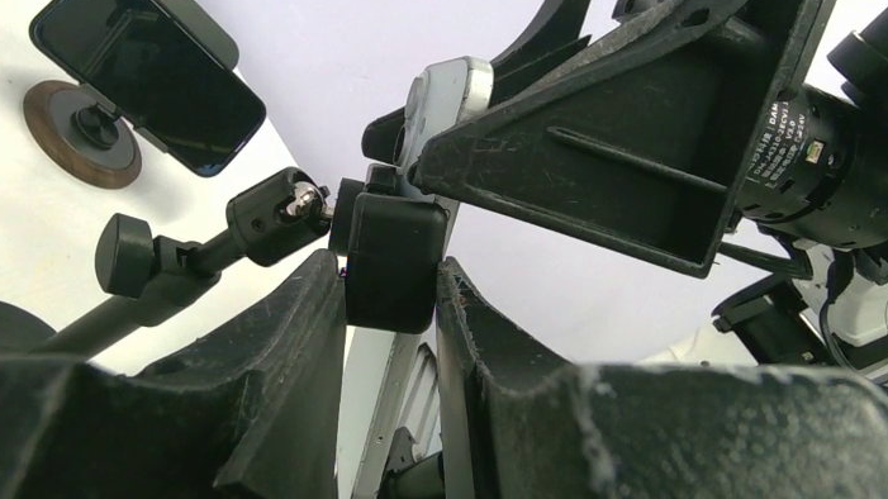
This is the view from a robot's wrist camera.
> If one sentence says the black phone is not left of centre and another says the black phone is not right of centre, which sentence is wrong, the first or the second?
the first
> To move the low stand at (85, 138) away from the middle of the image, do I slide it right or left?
left
